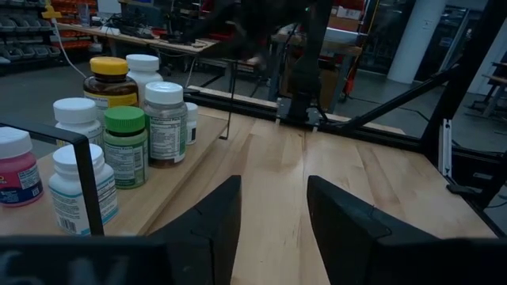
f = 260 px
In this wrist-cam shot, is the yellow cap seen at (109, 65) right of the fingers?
No.

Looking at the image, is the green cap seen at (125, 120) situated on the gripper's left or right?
Left.

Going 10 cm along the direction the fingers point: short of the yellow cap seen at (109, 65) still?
Yes.

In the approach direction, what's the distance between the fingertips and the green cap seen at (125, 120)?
0.189 m.

